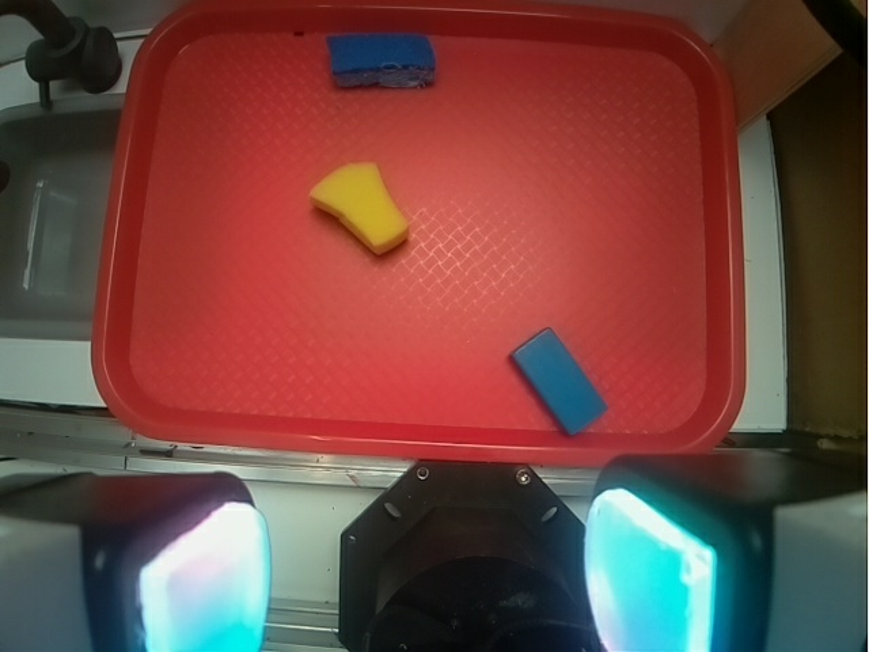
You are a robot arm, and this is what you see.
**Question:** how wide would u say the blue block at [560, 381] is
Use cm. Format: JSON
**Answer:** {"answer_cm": 3.1}

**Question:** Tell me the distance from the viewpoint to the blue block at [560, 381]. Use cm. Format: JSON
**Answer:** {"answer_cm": 27.0}

